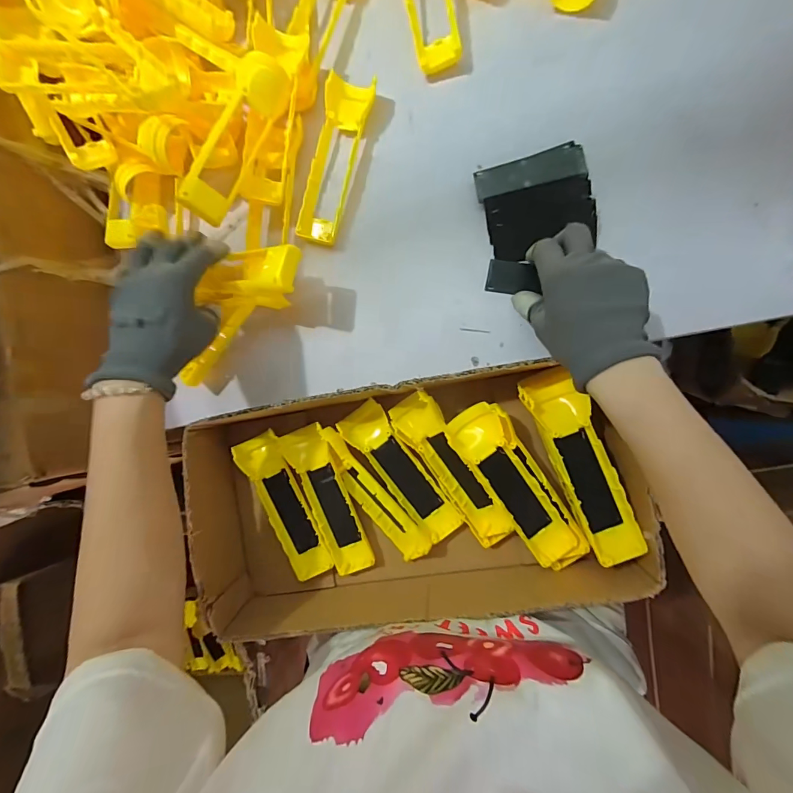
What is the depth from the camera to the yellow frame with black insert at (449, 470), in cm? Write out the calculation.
Edges: (404, 399), (496, 544)
True span across the view ~ 17.2 cm
Span in the image = sqrt((496 - 404)**2 + (544 - 399)**2) = 172 px
Focal length ~ 400 px
Distance = focal length * true span / span in the image = 400 * 17.2 / 172 = 40.0 cm
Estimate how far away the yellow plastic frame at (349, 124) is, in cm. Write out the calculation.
Edges: (352, 84), (313, 243)
True span across the view ~ 16.7 cm
Span in the image = sqrt((352 - 313)**2 + (243 - 84)**2) = 164 px
Distance = focal length * true span / span in the image = 400 * 16.7 / 164 = 40.7 cm
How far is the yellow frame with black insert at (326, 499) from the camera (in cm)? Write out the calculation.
Edges: (297, 429), (357, 572)
True span across the view ~ 16.8 cm
Span in the image = sqrt((357 - 297)**2 + (572 - 429)**2) = 155 px
Distance = focal length * true span / span in the image = 400 * 16.8 / 155 = 43.4 cm
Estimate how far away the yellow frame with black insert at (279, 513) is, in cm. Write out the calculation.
Edges: (249, 440), (314, 577)
True span across the view ~ 16.7 cm
Span in the image = sqrt((314 - 249)**2 + (577 - 440)**2) = 152 px
Distance = focal length * true span / span in the image = 400 * 16.7 / 152 = 43.9 cm
